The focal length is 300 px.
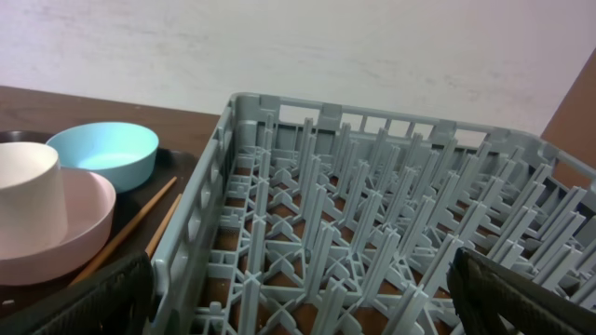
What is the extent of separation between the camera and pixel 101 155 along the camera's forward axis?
0.401 meters

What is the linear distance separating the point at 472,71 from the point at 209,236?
1.798ft

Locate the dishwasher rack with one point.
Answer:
(373, 243)

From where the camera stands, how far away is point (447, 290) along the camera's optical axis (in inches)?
3.51

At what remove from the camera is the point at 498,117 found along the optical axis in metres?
0.598

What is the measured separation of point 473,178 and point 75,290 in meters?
0.495

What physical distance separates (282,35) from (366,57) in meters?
0.154

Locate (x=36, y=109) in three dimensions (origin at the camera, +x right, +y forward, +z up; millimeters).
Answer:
(-440, 509, 97)

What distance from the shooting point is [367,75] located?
0.558 metres

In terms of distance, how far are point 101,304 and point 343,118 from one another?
1.502ft

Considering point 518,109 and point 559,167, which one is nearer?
point 559,167

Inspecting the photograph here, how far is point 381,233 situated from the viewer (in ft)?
1.090

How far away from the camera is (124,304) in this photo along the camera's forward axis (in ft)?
0.267

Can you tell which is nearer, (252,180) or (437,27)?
(252,180)

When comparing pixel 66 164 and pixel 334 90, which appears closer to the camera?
pixel 66 164

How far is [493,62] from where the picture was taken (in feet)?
1.794

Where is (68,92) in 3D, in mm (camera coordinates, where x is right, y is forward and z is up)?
(-436, 575, 142)

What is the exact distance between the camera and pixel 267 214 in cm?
35.6
